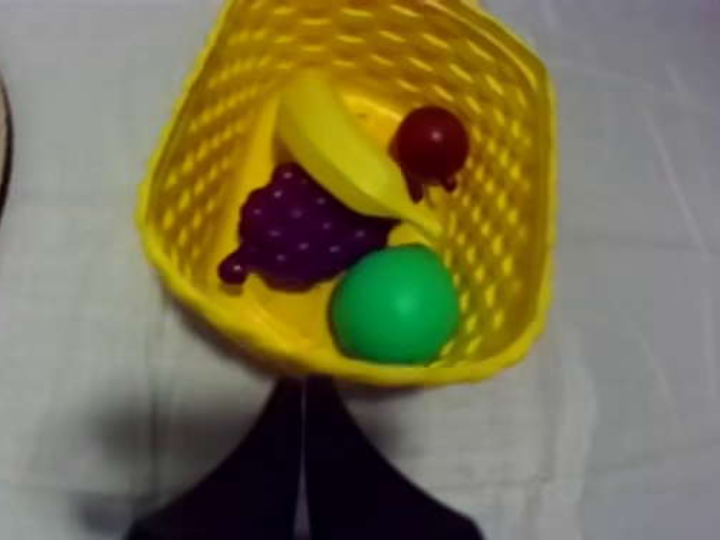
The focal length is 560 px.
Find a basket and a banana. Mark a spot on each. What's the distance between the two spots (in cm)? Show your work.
Basket: at (194, 187), depth: about 26.0 cm
Banana: at (337, 142), depth: about 26.2 cm
Offset across the image: about 7.1 cm
Depth offset = 26.2 - 26.0 = 0.2 cm
Total distance = sqrt(offset across the image^2 + depth offset^2) = sqrt(7.1^2 + 0.2^2) = 7.1 cm
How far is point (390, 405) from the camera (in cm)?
30.5
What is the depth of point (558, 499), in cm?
30.6
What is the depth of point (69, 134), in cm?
31.7
